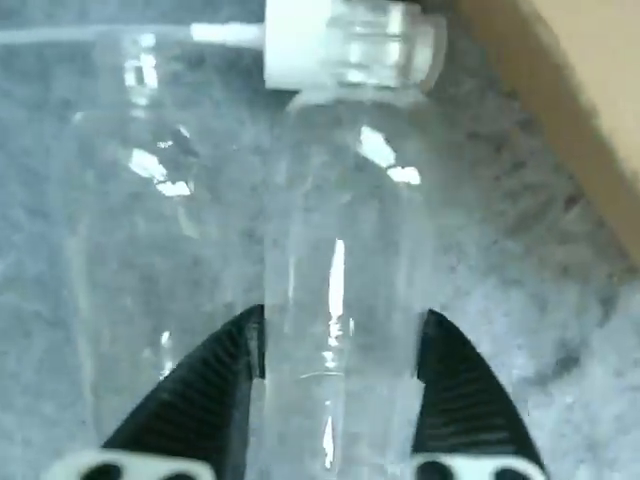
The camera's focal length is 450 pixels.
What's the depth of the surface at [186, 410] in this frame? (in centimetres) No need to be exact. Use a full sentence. The distance from the camera to the surface at [186, 410] is 9 centimetres.
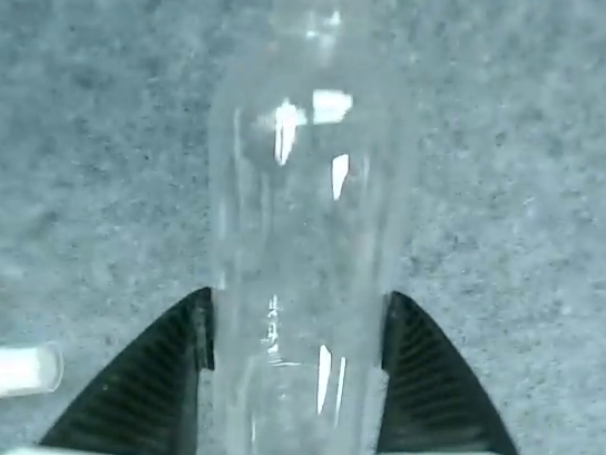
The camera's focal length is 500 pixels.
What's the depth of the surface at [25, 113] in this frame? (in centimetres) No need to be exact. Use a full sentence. The distance from the camera to the surface at [25, 113] is 15 centimetres.
